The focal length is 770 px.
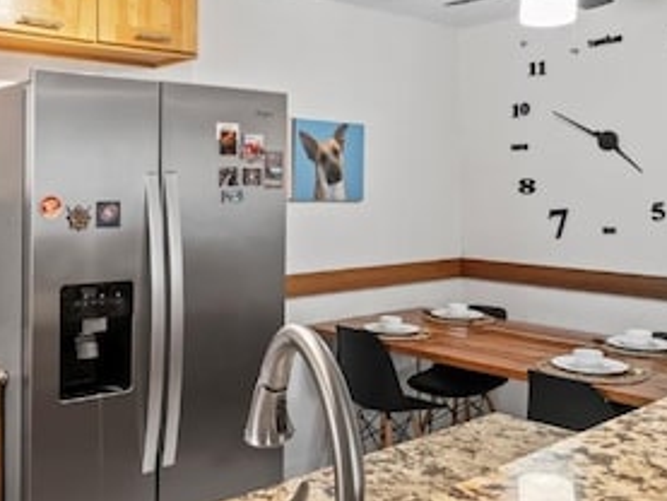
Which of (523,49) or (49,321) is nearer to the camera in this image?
(49,321)

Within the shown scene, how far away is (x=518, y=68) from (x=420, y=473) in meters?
3.38

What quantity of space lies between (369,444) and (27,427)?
7.41 feet

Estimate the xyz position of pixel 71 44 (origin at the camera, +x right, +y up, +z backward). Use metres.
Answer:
(-0.93, 0.73, -2.60)

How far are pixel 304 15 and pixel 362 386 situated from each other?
180 centimetres

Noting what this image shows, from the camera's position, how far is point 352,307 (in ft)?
13.4

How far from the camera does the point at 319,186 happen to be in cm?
387

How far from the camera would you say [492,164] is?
4.63m

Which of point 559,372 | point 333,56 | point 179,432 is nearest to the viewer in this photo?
point 179,432

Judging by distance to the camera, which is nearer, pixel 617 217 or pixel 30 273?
pixel 30 273

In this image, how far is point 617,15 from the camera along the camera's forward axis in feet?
13.3

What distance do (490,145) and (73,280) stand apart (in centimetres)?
301

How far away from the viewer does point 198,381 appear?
2.57m

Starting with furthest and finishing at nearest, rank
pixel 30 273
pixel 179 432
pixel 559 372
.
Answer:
pixel 559 372, pixel 179 432, pixel 30 273

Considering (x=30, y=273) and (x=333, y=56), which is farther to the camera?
(x=333, y=56)

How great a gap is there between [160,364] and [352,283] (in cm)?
177

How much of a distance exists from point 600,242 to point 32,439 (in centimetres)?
307

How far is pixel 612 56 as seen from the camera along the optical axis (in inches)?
161

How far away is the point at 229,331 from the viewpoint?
2648mm

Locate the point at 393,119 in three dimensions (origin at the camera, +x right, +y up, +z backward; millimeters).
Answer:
(315, 729, -4319)

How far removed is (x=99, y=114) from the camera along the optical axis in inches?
88.5

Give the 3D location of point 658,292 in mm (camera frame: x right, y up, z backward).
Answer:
(1529, -193, -3992)

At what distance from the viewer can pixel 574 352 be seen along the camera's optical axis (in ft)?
10.6
